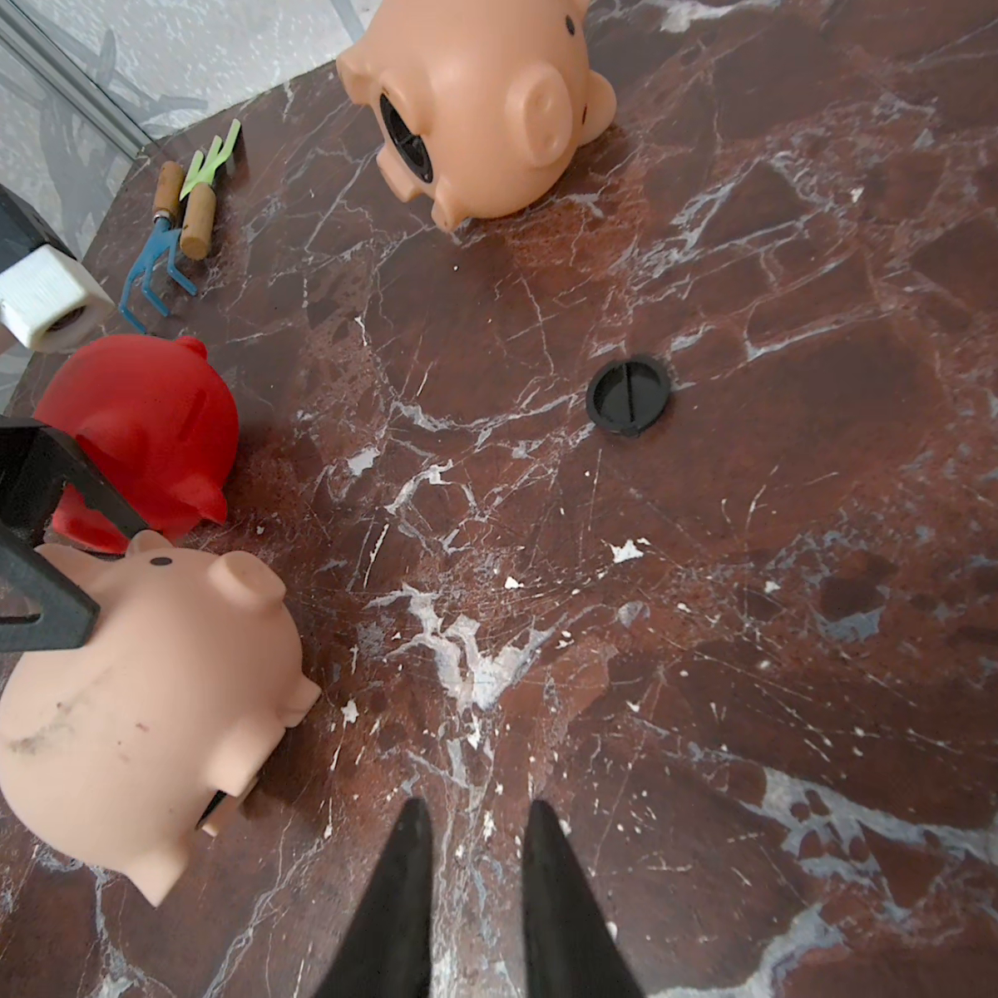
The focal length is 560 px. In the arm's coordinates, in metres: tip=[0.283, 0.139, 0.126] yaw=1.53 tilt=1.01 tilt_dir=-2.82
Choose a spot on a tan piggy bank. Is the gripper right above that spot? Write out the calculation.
Tan piggy bank: pixel (148, 718)
Where the gripper would land: (645, 811)
Gap right in the image ≈ -0.149 m
Gap up in the image ≈ 0.025 m
Image right, in the arm's axes = (cos(yaw), sin(yaw)) = (cos(1.53), sin(1.53)) = (0.041, 0.999)
Image up, in the arm's axes = (-sin(yaw), cos(yaw)) = (-0.999, 0.041)
Move = gap right · image right + gap up · image up = -0.149 · (0.041, 0.999) + 0.025 · (-0.999, 0.041) = (-0.031, -0.148) m
Goal = tip + move = (0.283, 0.139) + (-0.031, -0.148) = (0.252, -0.009) m
Distance to move = √((-0.031)² + (-0.148)²) = 0.151 m
Lined up (within 0.02 m)? 0.151 ≥ 0.02, so no
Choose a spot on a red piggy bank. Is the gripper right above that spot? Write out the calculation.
Red piggy bank: pixel (136, 397)
Where the gripper would land: (645, 811)
Gap right in the image ≈ -0.233 m
Gap up in the image ≈ 0.186 m
Image right, in the arm's axes = (cos(yaw), sin(yaw)) = (cos(1.53), sin(1.53)) = (0.041, 0.999)
Image up, in the arm's axes = (-sin(yaw), cos(yaw)) = (-0.999, 0.041)
Move = gap right · image right + gap up · image up = -0.233 · (0.041, 0.999) + 0.186 · (-0.999, 0.041) = (-0.195, -0.225) m
Goal = tip + move = (0.283, 0.139) + (-0.195, -0.225) = (0.088, -0.086) m
Distance to move = √((-0.195)² + (-0.225)²) = 0.298 m
Lined up (within 0.02 m)? 0.298 ≥ 0.02, so no
